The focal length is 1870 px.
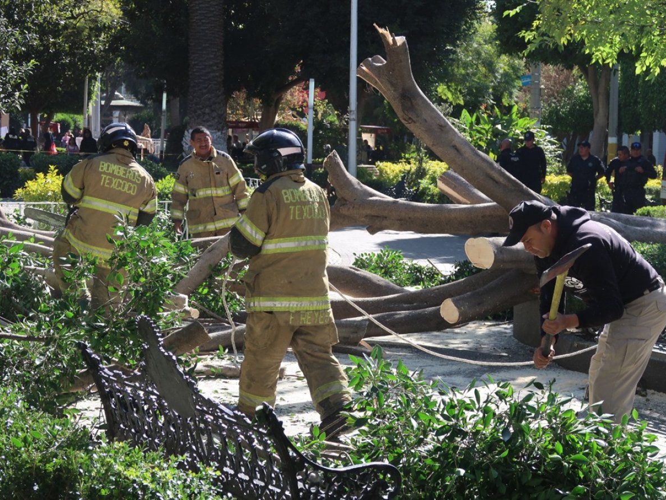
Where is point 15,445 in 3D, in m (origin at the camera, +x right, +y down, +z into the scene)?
(-1.28, 0.79, 7.54)

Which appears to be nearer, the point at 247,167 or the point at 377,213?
the point at 377,213

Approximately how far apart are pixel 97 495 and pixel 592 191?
2537cm

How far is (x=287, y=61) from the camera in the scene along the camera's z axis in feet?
190

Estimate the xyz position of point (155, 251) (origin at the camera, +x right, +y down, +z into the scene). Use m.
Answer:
(-1.04, 0.01, 11.02)

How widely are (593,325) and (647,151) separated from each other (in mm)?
56625

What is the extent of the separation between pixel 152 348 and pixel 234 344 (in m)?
6.72

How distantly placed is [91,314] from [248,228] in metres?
1.04

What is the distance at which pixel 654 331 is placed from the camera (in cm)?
980

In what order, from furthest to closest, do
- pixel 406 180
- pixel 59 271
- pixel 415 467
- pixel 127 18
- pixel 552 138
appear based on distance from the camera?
pixel 127 18 > pixel 406 180 > pixel 552 138 > pixel 59 271 > pixel 415 467

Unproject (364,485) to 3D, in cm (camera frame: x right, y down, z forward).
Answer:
(11, 81, 646)

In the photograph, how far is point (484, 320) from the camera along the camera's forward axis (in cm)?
1944

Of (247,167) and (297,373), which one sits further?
(247,167)

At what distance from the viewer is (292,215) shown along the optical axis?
34.2 ft

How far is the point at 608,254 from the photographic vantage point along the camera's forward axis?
918 centimetres

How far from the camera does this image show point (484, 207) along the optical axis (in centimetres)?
1617

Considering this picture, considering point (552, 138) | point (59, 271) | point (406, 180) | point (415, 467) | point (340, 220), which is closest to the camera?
point (415, 467)

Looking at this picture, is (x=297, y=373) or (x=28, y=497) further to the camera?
(x=297, y=373)

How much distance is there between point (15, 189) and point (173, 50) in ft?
28.1

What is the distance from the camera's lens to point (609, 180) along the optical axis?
37784mm

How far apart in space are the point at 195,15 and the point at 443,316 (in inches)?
1291

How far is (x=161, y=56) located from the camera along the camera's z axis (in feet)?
184

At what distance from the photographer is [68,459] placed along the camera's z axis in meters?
7.41
